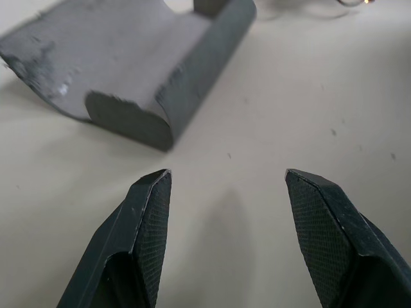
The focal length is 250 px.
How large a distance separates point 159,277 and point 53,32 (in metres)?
0.18

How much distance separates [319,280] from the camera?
0.07 m

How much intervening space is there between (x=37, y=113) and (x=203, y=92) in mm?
106

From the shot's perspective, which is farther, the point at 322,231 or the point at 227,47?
the point at 227,47

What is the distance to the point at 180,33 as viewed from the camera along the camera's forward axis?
21.3 centimetres

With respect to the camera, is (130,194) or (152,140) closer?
(130,194)

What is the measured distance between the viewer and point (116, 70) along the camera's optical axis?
0.18 meters

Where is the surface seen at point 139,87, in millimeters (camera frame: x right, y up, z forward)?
(-46, 46, 174)

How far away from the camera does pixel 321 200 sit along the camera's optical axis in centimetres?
7.1

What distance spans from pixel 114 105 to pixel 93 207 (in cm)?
5.4

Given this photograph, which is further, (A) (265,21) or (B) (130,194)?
(A) (265,21)

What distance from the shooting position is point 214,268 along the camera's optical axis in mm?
103

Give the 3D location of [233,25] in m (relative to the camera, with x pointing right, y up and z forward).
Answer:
(0.020, 0.095, 0.183)

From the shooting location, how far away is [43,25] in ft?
0.55

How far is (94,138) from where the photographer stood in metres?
0.15

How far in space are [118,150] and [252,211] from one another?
0.08 m

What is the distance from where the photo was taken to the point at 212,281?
3.92 inches

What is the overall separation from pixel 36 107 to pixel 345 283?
0.19 meters

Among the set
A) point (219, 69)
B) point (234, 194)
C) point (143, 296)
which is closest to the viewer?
point (143, 296)

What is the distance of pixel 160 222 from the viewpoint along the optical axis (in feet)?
0.28

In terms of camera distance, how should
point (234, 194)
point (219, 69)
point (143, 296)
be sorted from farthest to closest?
point (219, 69) → point (234, 194) → point (143, 296)

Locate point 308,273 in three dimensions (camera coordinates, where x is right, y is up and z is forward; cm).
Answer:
(4.0, -4.7, 9.7)

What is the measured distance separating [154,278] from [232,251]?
4.6 centimetres
